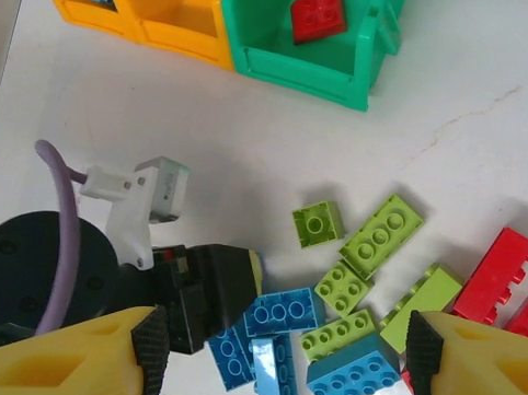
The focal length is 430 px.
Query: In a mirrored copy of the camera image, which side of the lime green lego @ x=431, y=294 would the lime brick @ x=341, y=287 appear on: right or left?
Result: right
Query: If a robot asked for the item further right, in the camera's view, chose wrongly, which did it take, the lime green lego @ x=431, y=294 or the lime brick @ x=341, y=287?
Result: the lime brick
